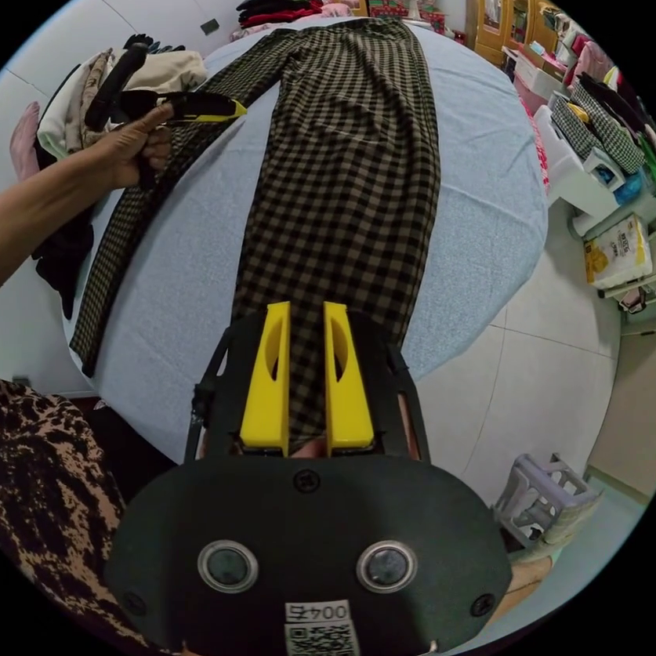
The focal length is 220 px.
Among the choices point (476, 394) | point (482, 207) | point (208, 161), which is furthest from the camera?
point (476, 394)

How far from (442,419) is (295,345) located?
1.211 m

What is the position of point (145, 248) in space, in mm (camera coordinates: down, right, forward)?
(-148, -345, 308)

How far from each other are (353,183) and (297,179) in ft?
0.260

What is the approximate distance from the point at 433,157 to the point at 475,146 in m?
0.092

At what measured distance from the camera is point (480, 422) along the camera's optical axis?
1.072 meters

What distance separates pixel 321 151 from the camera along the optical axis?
0.819 ft

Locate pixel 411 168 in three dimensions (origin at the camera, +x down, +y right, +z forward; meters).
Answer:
(-0.197, 0.110, 0.221)

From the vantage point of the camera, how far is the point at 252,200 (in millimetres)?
264

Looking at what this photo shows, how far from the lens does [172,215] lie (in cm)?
30.0

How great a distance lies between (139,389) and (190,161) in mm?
452

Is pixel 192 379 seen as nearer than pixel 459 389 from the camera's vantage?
Yes

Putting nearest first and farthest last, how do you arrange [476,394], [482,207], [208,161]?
1. [482,207]
2. [208,161]
3. [476,394]

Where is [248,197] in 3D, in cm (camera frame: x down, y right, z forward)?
(-19.0, -11.4, 27.3)

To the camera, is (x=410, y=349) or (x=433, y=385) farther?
(x=433, y=385)

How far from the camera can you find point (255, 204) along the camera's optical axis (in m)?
0.262

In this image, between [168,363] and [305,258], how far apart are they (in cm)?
26.8

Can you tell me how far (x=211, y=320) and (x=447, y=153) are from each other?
408 mm

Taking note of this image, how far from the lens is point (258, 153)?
0.276 meters

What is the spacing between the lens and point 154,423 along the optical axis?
0.997ft

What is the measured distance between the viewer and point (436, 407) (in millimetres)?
1112

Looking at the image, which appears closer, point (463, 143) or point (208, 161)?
point (463, 143)

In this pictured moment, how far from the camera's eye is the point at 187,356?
28.2cm
